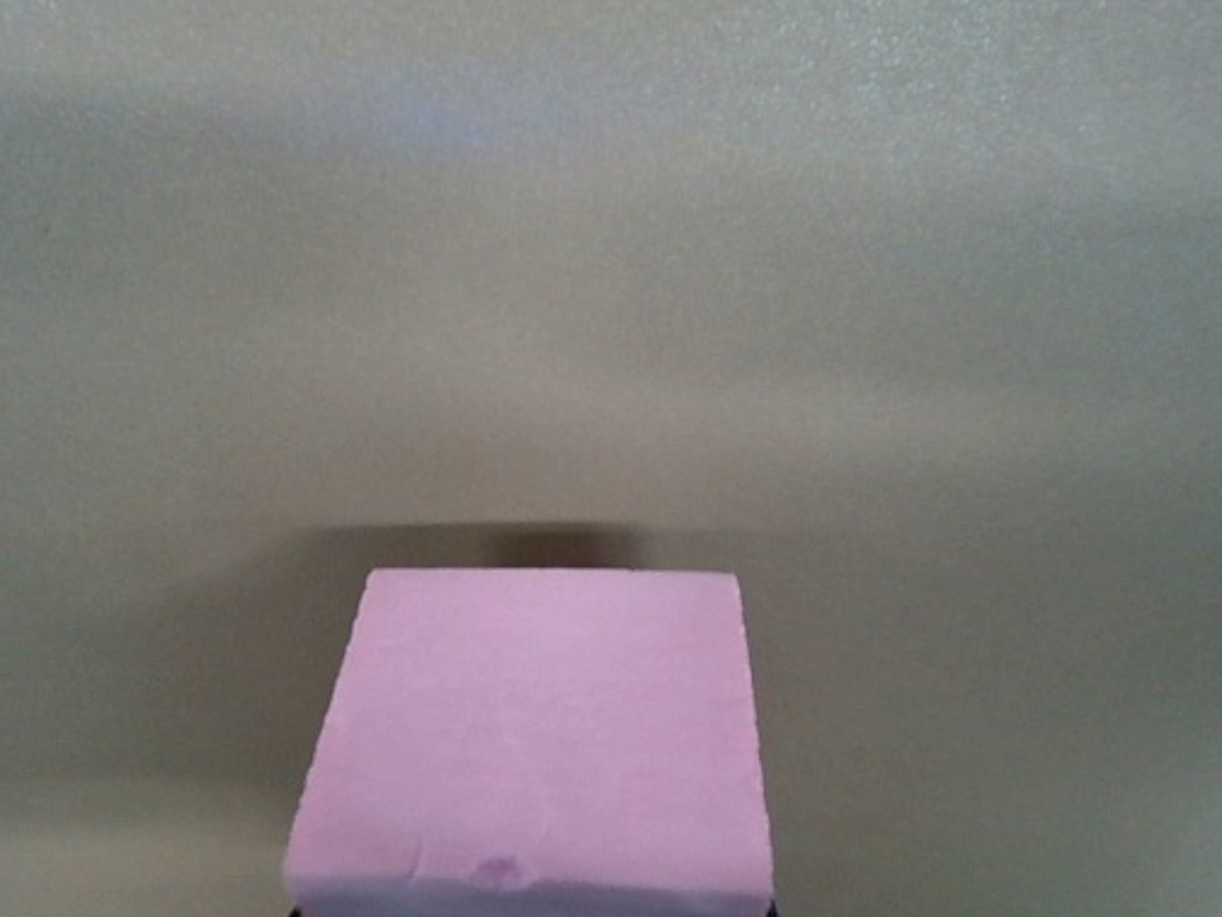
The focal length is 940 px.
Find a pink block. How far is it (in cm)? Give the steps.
Location: (529, 862)
Endpoints: (294, 826), (767, 826)
Size in the image = 767 - 294 = 473 px
Physical size ≈ 6.2 cm
Distance = focal length × physical size / size in the image = 940 × 6.2 / 473 = 12.3 cm
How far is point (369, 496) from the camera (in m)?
0.181
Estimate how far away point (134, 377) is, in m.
0.167
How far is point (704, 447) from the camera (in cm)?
18.4
